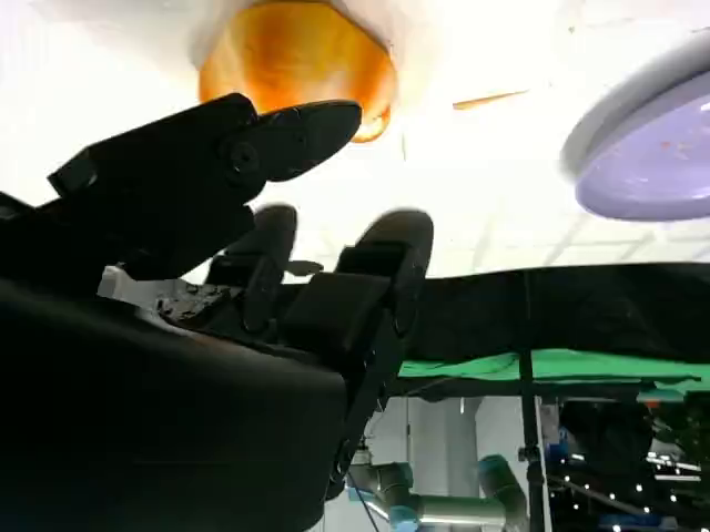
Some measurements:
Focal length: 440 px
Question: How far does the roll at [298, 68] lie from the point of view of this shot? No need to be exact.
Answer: Roughly 20 cm.

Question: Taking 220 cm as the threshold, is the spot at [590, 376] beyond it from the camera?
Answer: No.

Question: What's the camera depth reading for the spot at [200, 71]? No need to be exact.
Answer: Roughly 23 cm.

